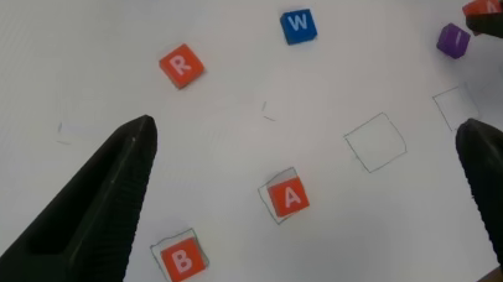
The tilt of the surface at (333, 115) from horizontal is 0°.
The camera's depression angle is 74°.
